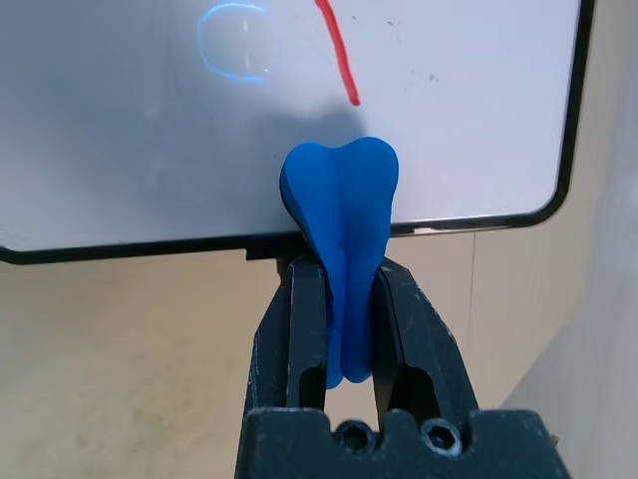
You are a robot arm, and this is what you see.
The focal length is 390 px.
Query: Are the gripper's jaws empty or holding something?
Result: Holding something
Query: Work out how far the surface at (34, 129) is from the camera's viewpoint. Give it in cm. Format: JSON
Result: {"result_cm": 12.7}
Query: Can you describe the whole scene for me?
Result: A dark gripper holds a soft-looking blue object against or near a whiteboard with a black frame. The board has a red line and a light blue curved mark on it. Beyond the board are a plain beige surface and a paler grey area to the right.
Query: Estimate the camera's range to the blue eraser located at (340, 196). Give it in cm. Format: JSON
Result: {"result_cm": 10.8}
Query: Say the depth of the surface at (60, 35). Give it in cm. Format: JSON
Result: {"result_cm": 11.9}
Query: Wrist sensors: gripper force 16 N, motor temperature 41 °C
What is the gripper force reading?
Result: 16 N
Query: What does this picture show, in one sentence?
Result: A robot-style gripper is holding a blue object at the edge of a black-framed whiteboard with marker strokes on it.
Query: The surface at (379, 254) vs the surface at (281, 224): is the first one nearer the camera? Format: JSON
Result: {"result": true}
